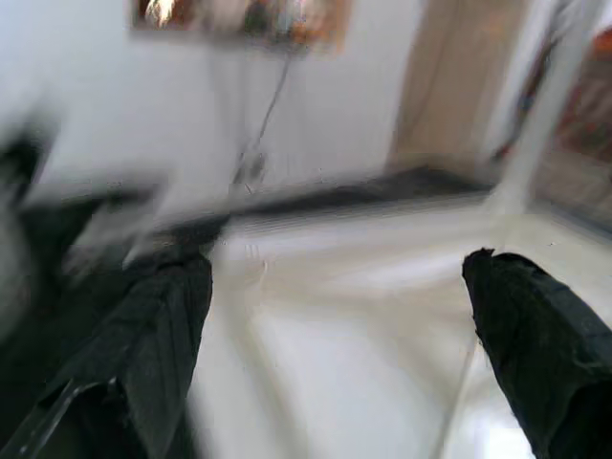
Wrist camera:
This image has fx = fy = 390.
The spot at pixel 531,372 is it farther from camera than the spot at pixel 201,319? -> nope
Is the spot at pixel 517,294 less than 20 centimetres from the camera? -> yep
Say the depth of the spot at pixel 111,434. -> 5.9 centimetres
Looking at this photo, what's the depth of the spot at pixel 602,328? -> 6.6 centimetres
